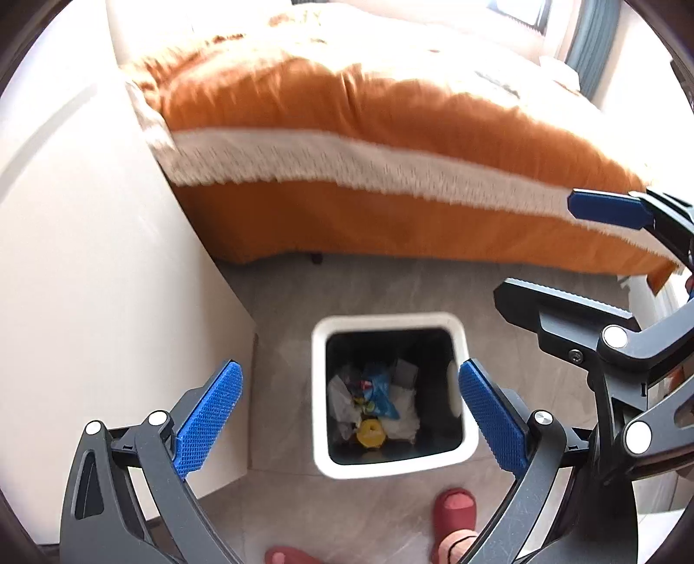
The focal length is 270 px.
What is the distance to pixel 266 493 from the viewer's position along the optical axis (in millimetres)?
450

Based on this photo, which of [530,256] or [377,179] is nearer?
[377,179]

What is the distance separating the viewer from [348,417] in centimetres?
45.4

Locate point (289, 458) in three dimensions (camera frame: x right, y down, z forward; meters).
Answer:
(-0.128, 0.370, 0.497)

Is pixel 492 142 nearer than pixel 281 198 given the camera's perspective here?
Yes

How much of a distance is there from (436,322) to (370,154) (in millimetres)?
257

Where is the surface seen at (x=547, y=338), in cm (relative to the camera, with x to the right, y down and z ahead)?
(6.0, 1.4, 6.2)

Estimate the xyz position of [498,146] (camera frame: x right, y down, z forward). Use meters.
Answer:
(0.235, -0.224, 0.323)

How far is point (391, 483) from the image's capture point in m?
0.480

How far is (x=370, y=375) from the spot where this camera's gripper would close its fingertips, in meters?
0.386

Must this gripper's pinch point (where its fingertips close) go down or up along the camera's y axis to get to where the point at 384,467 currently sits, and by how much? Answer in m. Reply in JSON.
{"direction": "down", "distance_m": 0.172}

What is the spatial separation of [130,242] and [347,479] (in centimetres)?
58.5

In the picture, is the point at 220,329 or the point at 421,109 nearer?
the point at 421,109

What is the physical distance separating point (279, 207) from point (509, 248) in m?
0.510

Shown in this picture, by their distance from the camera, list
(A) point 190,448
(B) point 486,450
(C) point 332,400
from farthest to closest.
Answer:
(B) point 486,450 → (C) point 332,400 → (A) point 190,448

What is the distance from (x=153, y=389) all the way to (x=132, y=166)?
200 millimetres

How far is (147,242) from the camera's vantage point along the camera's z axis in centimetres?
18.8

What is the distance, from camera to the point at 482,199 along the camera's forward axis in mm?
408

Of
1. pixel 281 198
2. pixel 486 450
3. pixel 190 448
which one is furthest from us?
pixel 486 450

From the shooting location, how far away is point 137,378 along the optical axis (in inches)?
6.63

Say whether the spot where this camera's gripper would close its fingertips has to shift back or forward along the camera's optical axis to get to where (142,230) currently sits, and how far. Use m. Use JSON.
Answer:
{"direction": "forward", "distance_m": 0.048}

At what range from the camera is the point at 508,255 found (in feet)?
1.858

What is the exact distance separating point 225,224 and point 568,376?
3.356 feet

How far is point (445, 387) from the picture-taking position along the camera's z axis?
1.209 ft

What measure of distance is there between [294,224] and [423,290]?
0.396 m

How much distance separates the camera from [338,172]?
0.375 meters

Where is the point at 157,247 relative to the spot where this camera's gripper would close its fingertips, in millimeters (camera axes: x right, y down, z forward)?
(-180, -76, 75)
